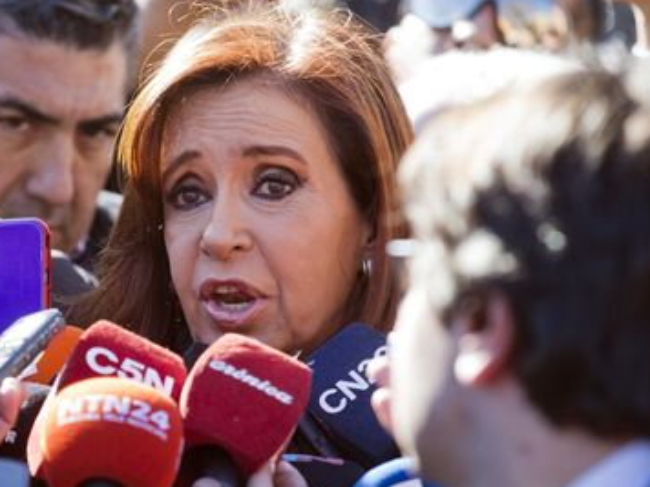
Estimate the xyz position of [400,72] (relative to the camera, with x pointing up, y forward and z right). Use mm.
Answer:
(438, 4956, 193)

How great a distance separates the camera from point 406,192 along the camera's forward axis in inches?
77.7

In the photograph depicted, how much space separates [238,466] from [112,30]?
2.62 meters

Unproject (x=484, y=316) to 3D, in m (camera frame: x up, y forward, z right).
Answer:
(-0.07, 1.86, 0.15)

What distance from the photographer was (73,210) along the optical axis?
5.03m

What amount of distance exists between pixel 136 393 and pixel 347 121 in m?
1.22

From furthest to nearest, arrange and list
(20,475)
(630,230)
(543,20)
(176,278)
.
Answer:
(543,20)
(176,278)
(20,475)
(630,230)

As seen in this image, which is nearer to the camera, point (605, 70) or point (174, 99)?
point (605, 70)

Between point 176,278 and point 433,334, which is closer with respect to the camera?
point 433,334

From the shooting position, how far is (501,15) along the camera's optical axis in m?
5.04

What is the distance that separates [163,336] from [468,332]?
64.2 inches

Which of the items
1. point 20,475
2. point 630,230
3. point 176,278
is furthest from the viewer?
point 176,278

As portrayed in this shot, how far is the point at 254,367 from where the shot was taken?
2.47 metres

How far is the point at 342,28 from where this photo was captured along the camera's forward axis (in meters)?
3.50

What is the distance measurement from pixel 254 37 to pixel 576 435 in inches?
66.6

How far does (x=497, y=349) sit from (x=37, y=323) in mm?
863

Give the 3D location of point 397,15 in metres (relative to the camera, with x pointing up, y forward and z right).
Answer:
(0.70, 5.92, 0.22)

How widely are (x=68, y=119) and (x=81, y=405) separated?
2808mm

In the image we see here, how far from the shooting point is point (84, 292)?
3964mm

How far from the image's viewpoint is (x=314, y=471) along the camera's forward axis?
2740 mm

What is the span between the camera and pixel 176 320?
3469 mm

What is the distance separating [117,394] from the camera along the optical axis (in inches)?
87.2

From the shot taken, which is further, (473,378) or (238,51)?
(238,51)
